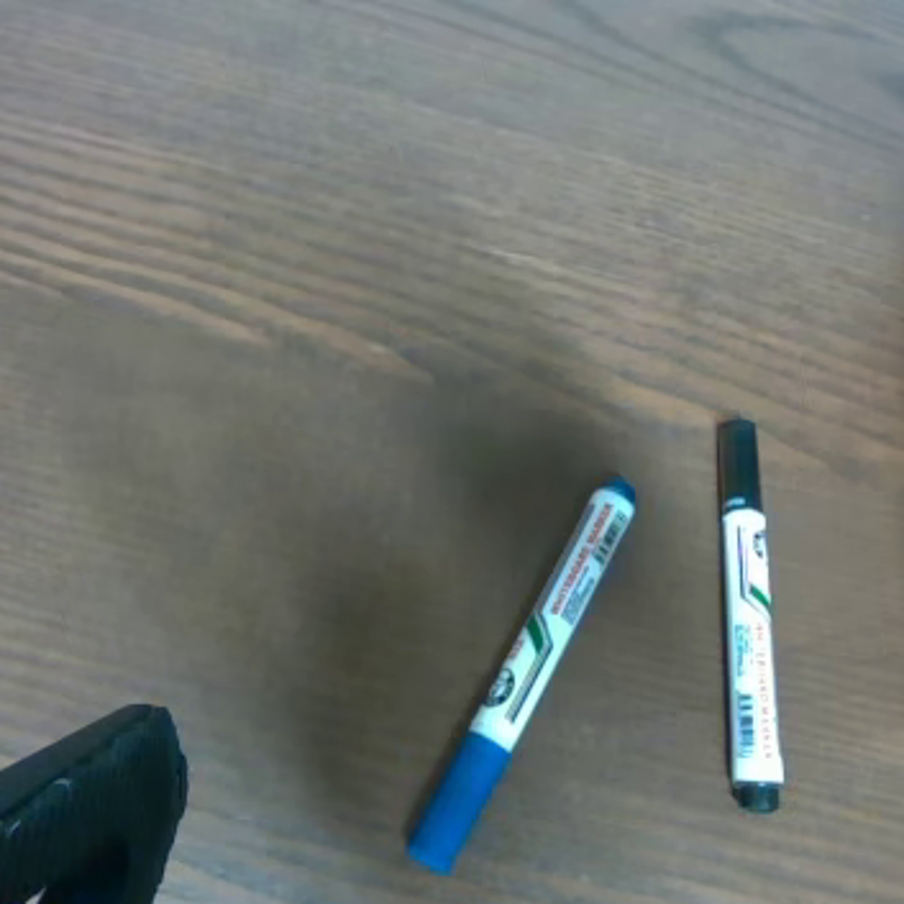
Of left or right, which half of the picture contains the black cap @ (x=738, y=434)?
[1] right [2] left
1
If the gripper and the black cap @ (x=738, y=434) were listed in the camera's left-to-right order, would the black cap @ (x=738, y=434) come first?
[1] yes [2] no
2
